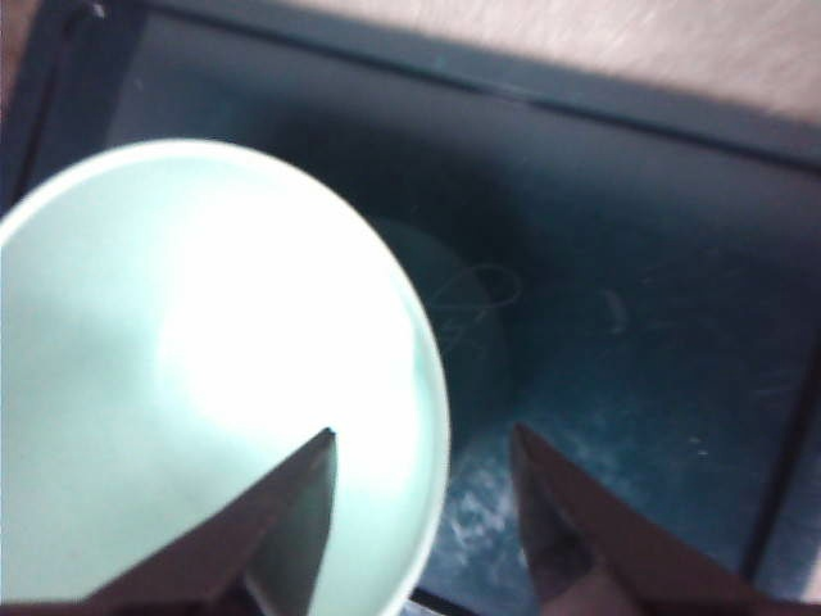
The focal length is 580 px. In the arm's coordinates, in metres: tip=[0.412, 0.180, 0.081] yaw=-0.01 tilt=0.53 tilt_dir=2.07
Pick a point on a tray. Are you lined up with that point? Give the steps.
Tray: at (616, 295)
Spot straight below the gripper: (425, 445)
Error right in the picture ≈ 0.042 m
Error up in the picture ≈ 0.035 m
Picture right, in the arm's axes = (cos(yaw), sin(yaw)) = (cos(-0.01), sin(-0.01)) = (1.000, -0.010)
Picture up, in the arm's axes = (-sin(yaw), cos(yaw)) = (0.010, 1.000)
Move = error right × picture right + error up × picture up = 0.042 × (1.000, -0.010) + 0.035 × (0.010, 1.000) = (0.042, 0.035) m
New position = tip + move = (0.412, 0.180) + (0.042, 0.035) = (0.454, 0.215) m
Length of the move = √(0.042² + 0.035²) = 0.055 m
Lined up (within 0.02 m)? 0.055 ≥ 0.02, so no
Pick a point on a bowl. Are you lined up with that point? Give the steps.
Bowl: at (194, 386)
Spot straight below the gripper: (425, 445)
Error right in the picture ≈ -0.080 m
Error up in the picture ≈ 0.008 m
Picture right, in the arm's axes = (cos(yaw), sin(yaw)) = (cos(-0.01), sin(-0.01)) = (1.000, -0.010)
Picture up, in the arm's axes = (-sin(yaw), cos(yaw)) = (0.010, 1.000)
Move = error right × picture right + error up × picture up = -0.080 × (1.000, -0.010) + 0.008 × (0.010, 1.000) = (-0.080, 0.009) m
New position = tip + move = (0.412, 0.180) + (-0.080, 0.009) = (0.332, 0.189) m
Length of the move = √((-0.080)² + 0.009²) = 0.081 m
Lined up (within 0.02 m)? 0.081 ≥ 0.02, so no
